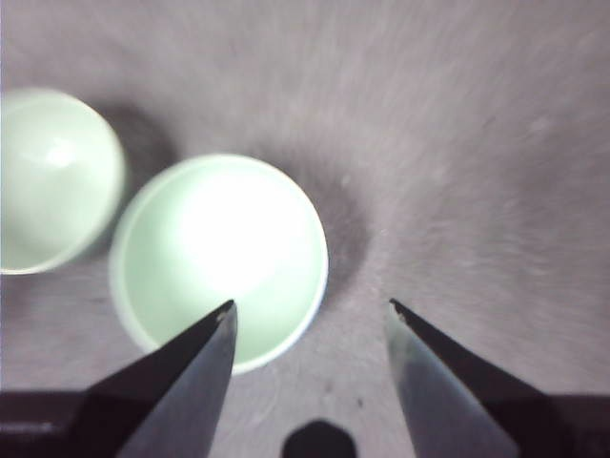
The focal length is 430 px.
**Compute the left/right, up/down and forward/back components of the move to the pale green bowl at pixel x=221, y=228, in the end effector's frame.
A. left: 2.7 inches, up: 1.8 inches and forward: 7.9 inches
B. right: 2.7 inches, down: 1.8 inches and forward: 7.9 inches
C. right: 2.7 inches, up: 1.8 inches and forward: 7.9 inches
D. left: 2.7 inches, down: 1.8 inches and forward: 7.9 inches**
D

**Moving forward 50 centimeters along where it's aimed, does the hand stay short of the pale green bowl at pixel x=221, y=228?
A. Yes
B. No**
B

